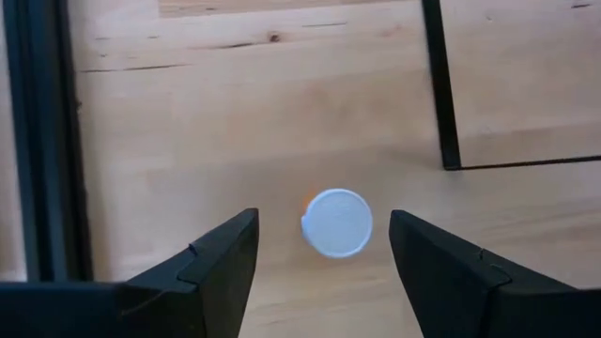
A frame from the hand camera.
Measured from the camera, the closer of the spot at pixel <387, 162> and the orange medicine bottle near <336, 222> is the orange medicine bottle near <336, 222>.
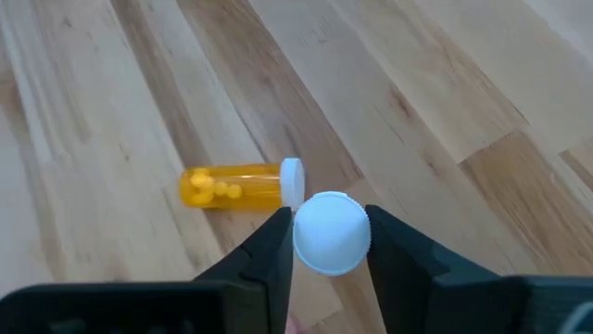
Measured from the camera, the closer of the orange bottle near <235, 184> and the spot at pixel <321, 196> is the spot at pixel <321, 196>.
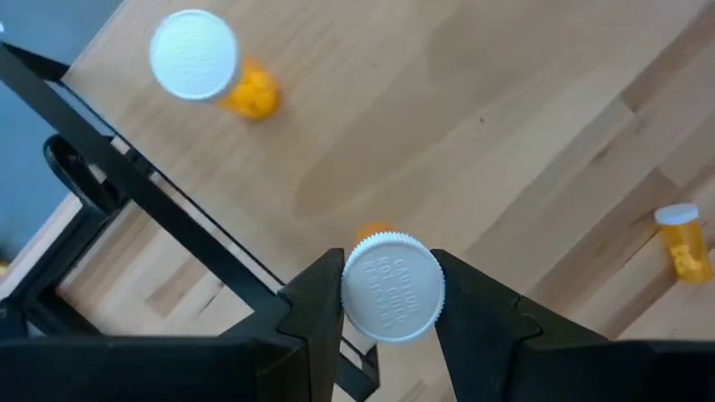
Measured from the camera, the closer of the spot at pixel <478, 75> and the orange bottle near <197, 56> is the orange bottle near <197, 56>.
